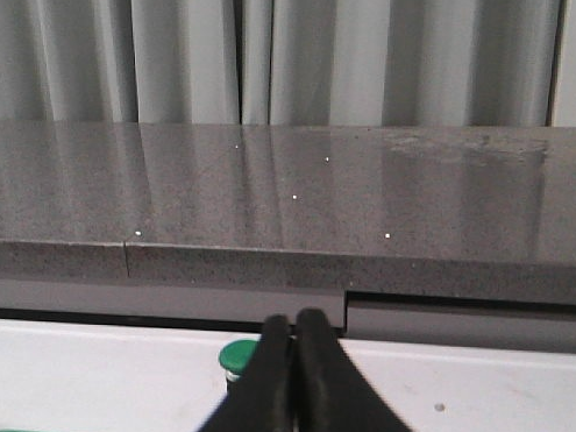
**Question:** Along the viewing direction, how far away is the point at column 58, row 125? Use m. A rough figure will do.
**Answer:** It's roughly 1.15 meters from the lens.

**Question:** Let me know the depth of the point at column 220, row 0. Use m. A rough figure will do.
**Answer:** 1.03 meters.

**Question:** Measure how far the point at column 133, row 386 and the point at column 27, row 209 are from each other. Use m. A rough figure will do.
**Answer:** About 0.29 meters apart.

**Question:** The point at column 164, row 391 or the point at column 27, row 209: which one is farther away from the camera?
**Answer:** My answer is the point at column 27, row 209.

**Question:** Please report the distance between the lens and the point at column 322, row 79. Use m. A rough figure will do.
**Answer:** That's 1.08 meters.

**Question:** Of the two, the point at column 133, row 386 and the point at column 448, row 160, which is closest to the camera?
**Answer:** The point at column 133, row 386 is closest.

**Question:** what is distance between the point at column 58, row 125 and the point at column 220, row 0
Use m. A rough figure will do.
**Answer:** About 0.41 meters apart.

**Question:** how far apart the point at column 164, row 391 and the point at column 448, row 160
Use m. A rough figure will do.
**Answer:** Just about 0.55 meters.

